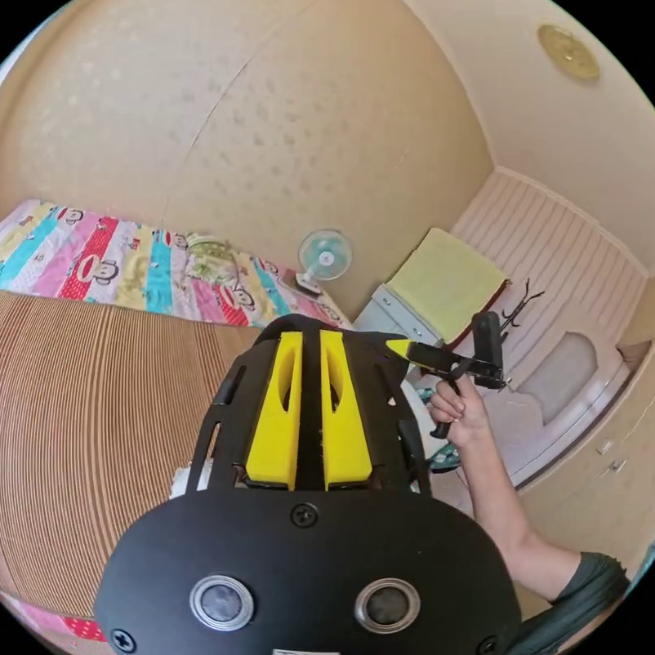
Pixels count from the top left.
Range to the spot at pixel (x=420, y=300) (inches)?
94.2 inches.
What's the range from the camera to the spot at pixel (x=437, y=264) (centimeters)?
235.4 centimeters.
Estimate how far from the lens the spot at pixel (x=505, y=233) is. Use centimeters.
211.8 centimeters.
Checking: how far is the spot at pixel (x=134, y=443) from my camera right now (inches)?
14.8 inches.
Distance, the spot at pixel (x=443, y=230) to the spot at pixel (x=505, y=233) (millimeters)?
794 millimeters.
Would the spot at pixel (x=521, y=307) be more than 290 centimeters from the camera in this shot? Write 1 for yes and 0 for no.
0
